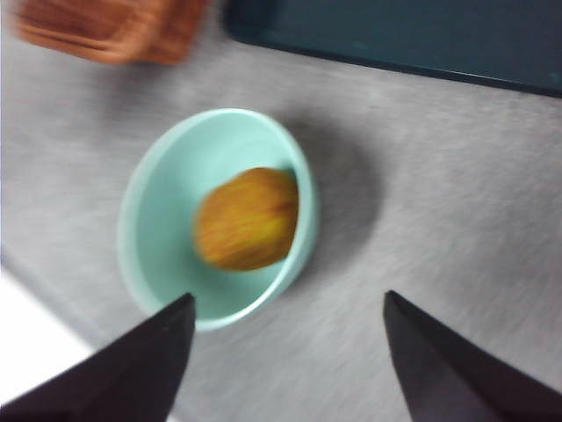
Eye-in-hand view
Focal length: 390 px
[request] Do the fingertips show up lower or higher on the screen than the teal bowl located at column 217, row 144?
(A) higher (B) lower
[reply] B
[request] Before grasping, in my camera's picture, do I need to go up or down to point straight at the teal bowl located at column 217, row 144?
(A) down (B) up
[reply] B
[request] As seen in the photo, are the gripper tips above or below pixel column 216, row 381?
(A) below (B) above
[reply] B
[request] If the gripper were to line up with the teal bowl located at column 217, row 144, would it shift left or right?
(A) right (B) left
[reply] B
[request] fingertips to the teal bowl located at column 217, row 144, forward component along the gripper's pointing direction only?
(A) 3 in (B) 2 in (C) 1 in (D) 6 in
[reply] D
